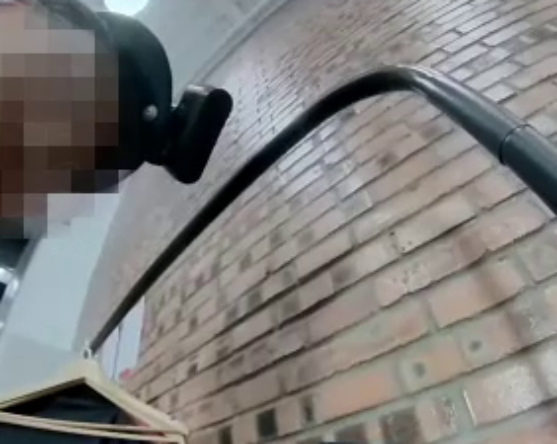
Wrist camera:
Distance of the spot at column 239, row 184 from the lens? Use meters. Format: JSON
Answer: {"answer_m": 0.392}
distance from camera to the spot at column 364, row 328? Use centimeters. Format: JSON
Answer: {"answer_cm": 38.1}
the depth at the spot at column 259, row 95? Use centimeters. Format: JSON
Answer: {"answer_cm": 146.0}
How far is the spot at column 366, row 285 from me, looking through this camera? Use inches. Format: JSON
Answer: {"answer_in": 16.7}
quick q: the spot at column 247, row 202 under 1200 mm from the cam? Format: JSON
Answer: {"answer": true}
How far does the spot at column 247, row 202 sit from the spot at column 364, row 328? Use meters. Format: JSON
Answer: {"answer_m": 0.562}
